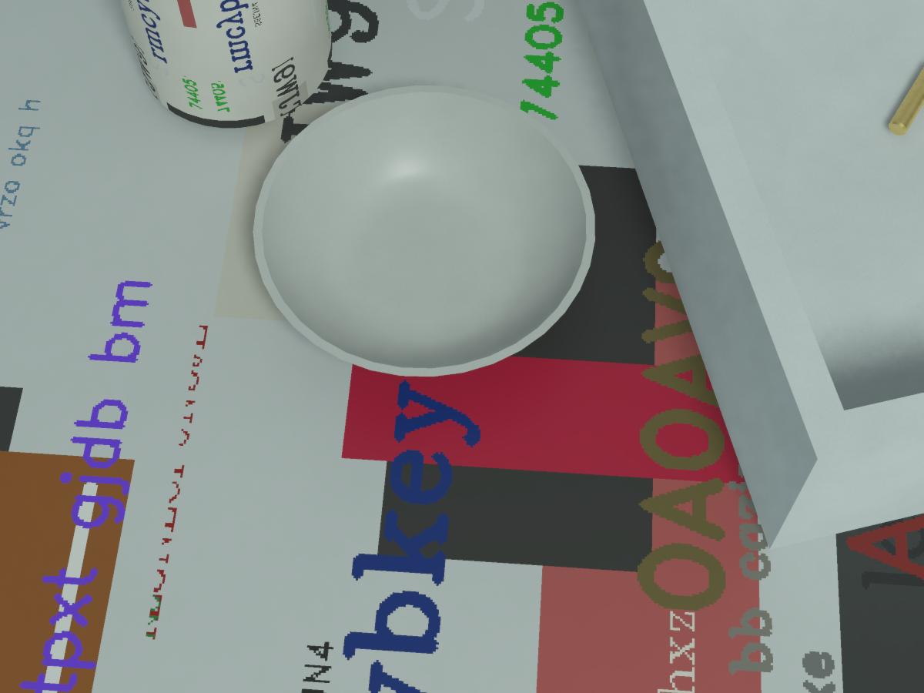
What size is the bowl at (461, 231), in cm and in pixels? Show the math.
True size: about 11.6 cm
Edges: (253, 231), (594, 231)
Apparent size = 594 - 253 = 341 px
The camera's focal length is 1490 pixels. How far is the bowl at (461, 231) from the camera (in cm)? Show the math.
Depth = focal length * true size / apparent size = 1490 * 11.6 / 341 = 50.7 cm
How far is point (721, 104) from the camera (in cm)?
47.4
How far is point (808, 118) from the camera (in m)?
0.56
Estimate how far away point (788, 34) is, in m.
0.58
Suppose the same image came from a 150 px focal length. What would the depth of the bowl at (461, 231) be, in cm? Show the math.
Depth = focal length * true size / apparent size = 150 * 11.6 / 341 = 5.1 cm
